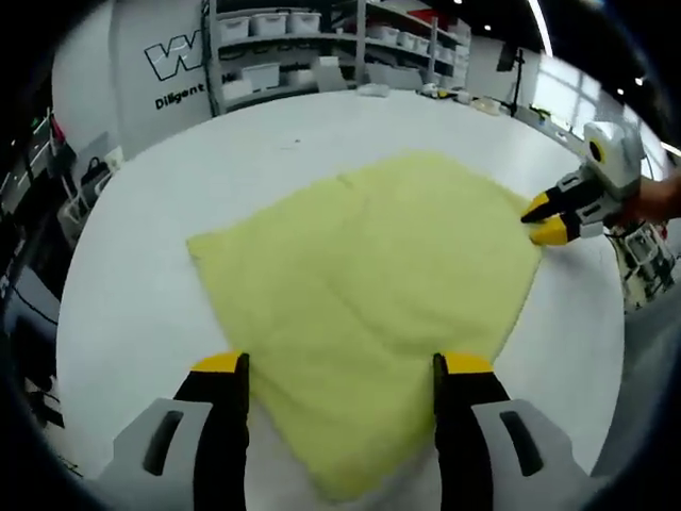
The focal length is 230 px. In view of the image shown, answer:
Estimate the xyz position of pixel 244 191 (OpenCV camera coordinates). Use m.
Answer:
(-0.123, -0.078, 0.250)

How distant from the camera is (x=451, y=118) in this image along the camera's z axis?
1.963 feet

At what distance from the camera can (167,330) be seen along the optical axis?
0.419ft

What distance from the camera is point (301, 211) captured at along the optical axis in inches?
8.49

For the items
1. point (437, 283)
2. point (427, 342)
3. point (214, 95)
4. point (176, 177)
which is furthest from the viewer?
point (214, 95)

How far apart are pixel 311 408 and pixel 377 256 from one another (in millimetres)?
119

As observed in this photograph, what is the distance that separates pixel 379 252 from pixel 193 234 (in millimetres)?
189

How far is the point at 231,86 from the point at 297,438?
2090 mm

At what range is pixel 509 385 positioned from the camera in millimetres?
103

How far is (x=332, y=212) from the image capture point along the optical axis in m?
0.214

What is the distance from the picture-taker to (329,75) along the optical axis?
1661 mm

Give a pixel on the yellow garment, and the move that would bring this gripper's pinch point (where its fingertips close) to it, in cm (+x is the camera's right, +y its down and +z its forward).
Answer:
(368, 310), offset (1.8, -1.5, 1.9)

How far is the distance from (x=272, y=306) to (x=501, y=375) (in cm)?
16.5

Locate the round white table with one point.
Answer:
(138,310)

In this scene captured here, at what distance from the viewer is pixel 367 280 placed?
0.159m

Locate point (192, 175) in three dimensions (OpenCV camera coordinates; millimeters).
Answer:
(-255, -134, 298)

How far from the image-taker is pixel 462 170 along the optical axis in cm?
29.2

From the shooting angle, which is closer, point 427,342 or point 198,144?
point 427,342

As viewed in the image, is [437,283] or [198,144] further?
[198,144]
